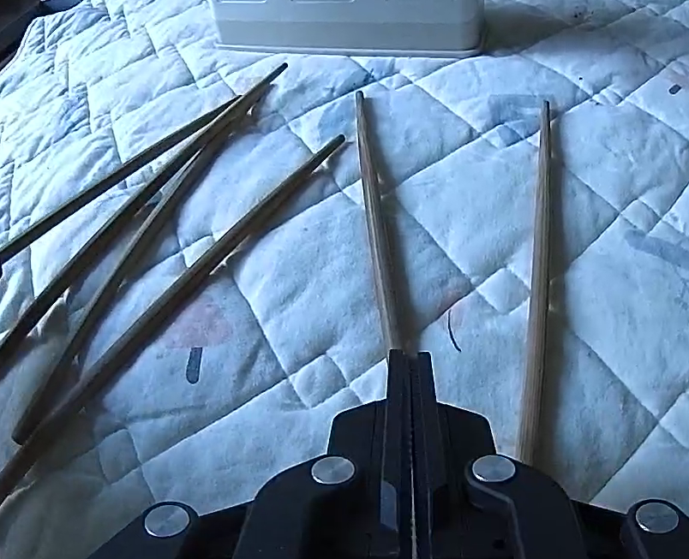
- Which is closer to the camera if you compare the point at [500, 66] and the point at [85, 532]? Answer in JSON.
- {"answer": "point at [85, 532]"}
- Which is closer to the camera if you compare the point at [6, 211] and the point at [181, 282]? Answer in JSON.
- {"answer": "point at [181, 282]"}
- What is the depth value of the point at [363, 333] in centimeters? Answer in JSON.
- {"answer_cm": 18.6}
- What depth would a depth sensor at the camera report for the point at [98, 507] in centimeters? Answer in JSON.
- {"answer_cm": 15.3}
